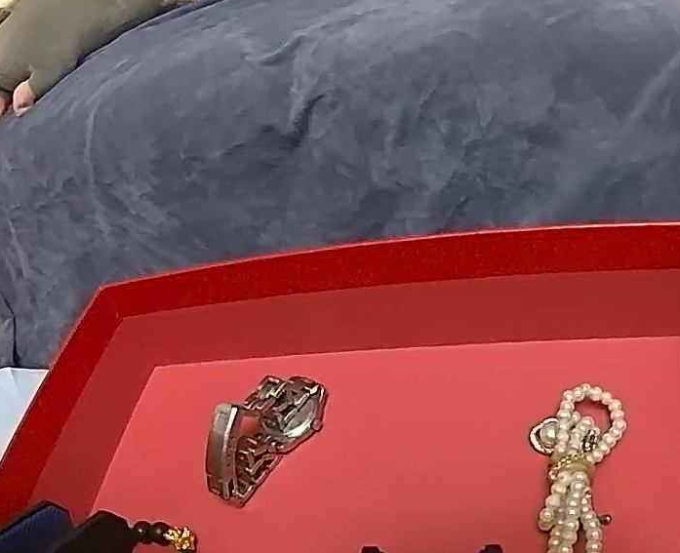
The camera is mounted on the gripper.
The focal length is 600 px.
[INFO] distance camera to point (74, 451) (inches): 8.3
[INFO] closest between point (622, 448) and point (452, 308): point (622, 448)
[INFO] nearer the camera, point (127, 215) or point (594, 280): point (594, 280)
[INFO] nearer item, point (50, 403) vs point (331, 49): point (50, 403)
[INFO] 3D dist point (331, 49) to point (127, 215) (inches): 14.9
